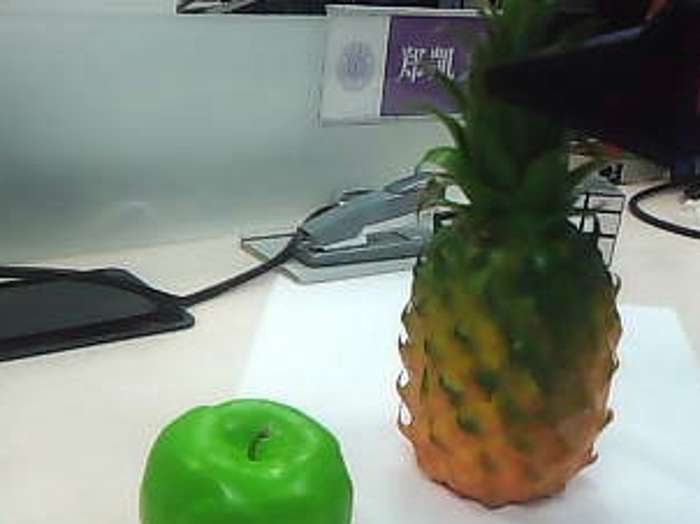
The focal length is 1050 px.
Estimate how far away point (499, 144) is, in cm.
42.7
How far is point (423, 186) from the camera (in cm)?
79.3
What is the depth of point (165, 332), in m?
0.64
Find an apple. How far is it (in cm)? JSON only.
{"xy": [246, 504], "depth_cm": 36.2}
